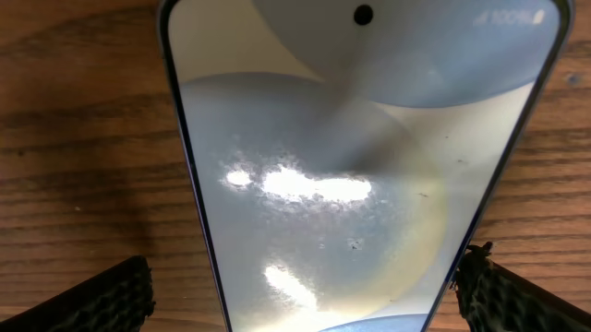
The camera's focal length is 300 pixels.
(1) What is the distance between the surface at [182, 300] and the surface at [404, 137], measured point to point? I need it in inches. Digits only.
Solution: 3.9
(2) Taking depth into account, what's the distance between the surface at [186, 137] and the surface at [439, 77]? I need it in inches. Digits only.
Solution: 2.3
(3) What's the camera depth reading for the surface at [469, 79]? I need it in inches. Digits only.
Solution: 2.4
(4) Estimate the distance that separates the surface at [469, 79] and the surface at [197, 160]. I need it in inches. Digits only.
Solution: 2.5
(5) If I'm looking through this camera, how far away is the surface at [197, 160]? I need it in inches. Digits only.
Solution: 2.9
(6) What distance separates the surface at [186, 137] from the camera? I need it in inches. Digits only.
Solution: 2.8
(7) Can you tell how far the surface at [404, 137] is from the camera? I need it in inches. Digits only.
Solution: 2.7
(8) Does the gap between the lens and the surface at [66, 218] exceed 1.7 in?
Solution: Yes.
